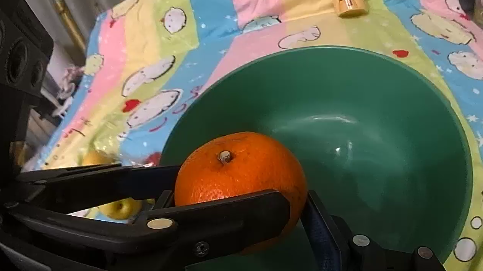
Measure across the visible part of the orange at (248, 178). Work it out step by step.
Real size ≈ 5.6 cm
Edges: (185, 160), (306, 195)
Size in the image = √((306 − 185)² + (195 − 160)²) = 126 px
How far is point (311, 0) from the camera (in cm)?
46.8
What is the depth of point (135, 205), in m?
0.230
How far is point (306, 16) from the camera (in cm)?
48.4
